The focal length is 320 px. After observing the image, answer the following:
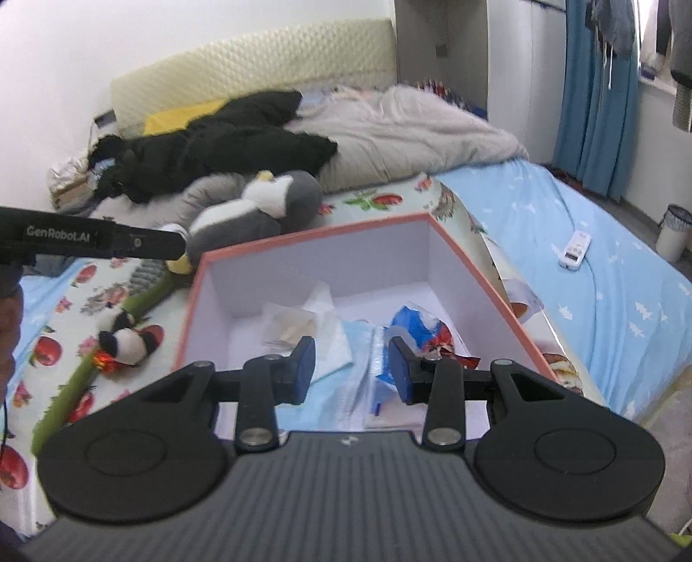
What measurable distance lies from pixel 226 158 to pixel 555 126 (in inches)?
89.08

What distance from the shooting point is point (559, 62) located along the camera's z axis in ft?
4.961

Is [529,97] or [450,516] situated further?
[529,97]

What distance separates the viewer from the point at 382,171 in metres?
0.745

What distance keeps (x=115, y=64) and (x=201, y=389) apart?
2.334 m

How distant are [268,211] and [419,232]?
0.873 feet

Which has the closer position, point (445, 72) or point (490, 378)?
point (490, 378)

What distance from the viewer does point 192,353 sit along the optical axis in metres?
0.287

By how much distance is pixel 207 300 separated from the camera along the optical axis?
364 mm

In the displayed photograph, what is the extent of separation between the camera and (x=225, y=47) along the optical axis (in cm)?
145.5

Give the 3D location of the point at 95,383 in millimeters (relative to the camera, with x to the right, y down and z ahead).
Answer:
(-401, 181, 360)

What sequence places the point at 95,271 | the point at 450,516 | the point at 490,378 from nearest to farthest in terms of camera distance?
the point at 450,516 < the point at 490,378 < the point at 95,271

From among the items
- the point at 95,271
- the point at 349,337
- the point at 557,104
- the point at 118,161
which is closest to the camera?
the point at 349,337

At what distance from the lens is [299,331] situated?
0.397 meters

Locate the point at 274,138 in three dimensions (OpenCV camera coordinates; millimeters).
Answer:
(-164, -278, 639)

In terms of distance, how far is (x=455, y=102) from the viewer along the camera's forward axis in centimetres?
175.4

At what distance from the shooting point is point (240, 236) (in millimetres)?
490

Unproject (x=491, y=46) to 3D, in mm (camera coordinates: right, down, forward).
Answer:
(810, -1277, 1400)

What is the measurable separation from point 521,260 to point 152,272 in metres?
0.648

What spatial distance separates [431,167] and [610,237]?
476 millimetres

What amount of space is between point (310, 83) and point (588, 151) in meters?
1.916

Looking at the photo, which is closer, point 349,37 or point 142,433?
point 142,433

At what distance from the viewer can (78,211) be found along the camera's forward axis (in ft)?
2.680
